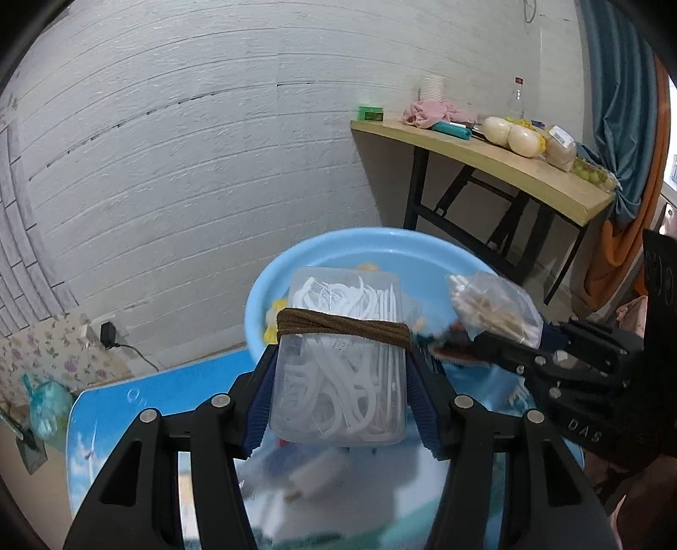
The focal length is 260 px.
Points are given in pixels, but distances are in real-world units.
The Euclidean distance from the spot at pixel x=139, y=206 to the spot at pixel x=336, y=79 measures 22 inches.
Seen from the camera, the spot at pixel x=336, y=79 lies at a depth of 20 inches.
In camera coordinates, the spot at pixel x=174, y=100 has a depth of 14 inches.
The z-distance from the camera to the spot at pixel x=295, y=211 is 27 inches.
From the viewpoint of this photo, the spot at pixel x=139, y=206 is 18 inches away.
Going straight from the spot at pixel x=403, y=493 to the spot at pixel x=295, y=211 covers 26 inches.
Relative to the camera, the spot at pixel x=168, y=302 sits at a depth of 25 inches.
Checking the spot at pixel x=403, y=493 against the spot at pixel x=339, y=99, the farther from the camera turns out to be the spot at pixel x=339, y=99.
